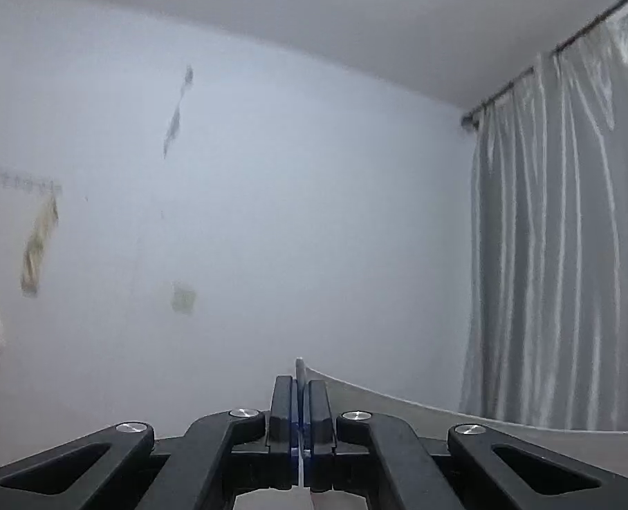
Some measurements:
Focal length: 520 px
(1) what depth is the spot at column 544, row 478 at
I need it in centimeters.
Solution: Around 7.5 cm.
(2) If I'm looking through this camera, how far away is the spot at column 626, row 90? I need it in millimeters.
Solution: Somewhere near 1261 mm.
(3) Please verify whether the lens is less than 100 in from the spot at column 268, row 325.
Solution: yes
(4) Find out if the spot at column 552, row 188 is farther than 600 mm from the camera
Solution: yes
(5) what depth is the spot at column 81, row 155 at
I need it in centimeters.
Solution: It's about 158.2 cm away.
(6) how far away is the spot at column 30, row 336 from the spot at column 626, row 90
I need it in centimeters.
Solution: Somewhere around 195.3 cm.
